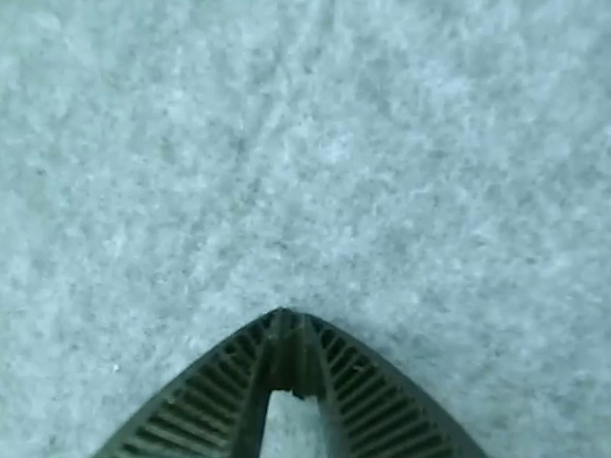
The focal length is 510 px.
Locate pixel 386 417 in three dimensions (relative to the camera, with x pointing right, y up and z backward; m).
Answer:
(0.014, -0.034, -0.090)

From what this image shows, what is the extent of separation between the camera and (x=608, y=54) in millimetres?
94

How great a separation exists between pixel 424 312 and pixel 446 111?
0.044 meters

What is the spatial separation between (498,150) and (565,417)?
0.060m

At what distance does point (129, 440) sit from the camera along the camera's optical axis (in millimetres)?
85

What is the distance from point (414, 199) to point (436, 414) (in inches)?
1.71

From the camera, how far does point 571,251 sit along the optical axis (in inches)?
4.00

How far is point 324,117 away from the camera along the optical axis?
4.32 inches

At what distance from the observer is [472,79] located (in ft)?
0.331

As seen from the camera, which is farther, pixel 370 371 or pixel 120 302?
pixel 120 302

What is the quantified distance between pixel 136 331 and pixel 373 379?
6.6 centimetres

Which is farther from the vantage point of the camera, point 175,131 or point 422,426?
point 175,131

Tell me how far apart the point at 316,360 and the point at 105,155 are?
0.070 metres

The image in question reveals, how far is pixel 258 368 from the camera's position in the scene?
3.95 inches

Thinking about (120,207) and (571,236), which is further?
(120,207)

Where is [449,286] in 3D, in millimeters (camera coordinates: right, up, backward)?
(31, -13, -109)

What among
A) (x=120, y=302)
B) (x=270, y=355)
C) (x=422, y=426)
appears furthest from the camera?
(x=120, y=302)

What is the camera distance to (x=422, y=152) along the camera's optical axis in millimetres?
106

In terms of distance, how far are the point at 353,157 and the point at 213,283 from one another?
45 millimetres

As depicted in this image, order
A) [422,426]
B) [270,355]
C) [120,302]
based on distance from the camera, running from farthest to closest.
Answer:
[120,302] → [270,355] → [422,426]

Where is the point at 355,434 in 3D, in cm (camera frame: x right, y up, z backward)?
(0.9, -3.5, -8.7)

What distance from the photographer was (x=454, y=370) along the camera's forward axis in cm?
11.2

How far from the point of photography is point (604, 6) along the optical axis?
9.2cm
